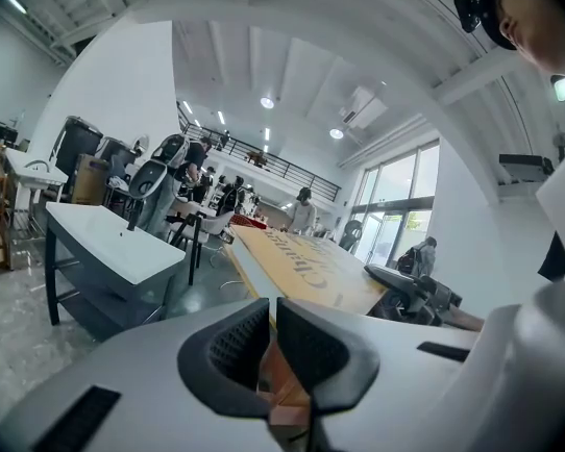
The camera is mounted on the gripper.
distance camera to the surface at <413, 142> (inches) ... 150.5
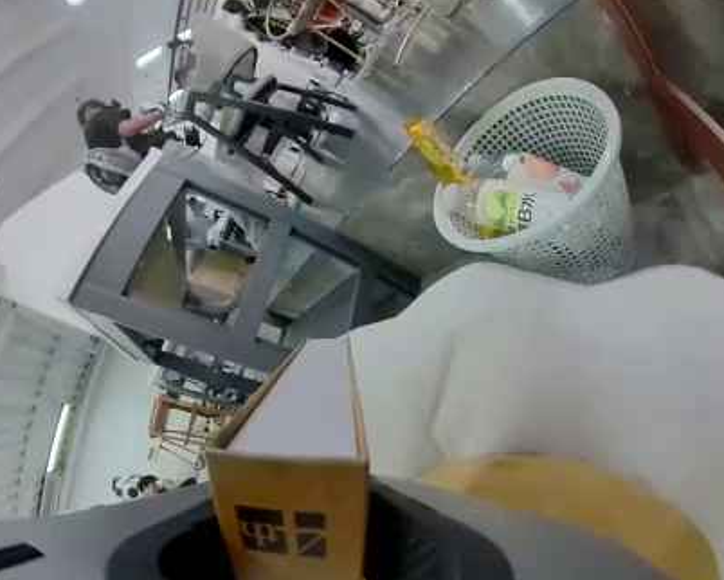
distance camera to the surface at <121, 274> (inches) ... 17.8
